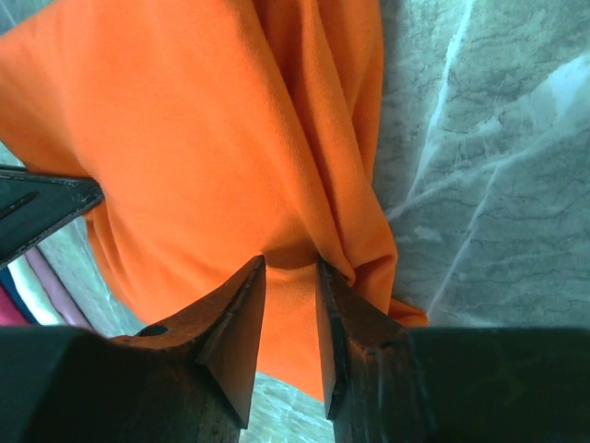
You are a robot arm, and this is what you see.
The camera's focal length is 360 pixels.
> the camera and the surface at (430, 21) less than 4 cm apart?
Nope
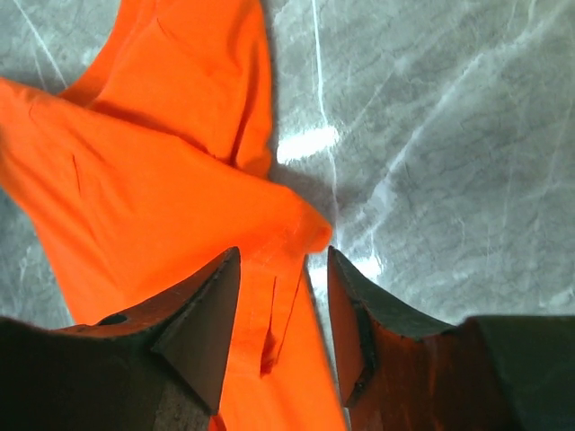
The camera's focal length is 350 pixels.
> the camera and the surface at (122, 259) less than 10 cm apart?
Nope
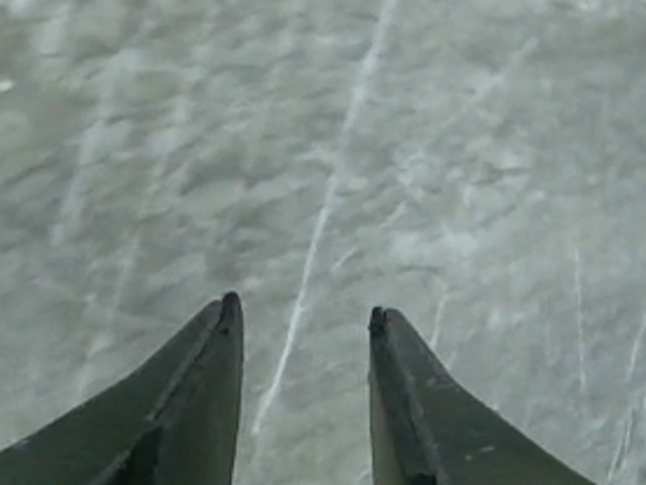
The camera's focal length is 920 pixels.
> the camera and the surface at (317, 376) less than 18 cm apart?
Nope
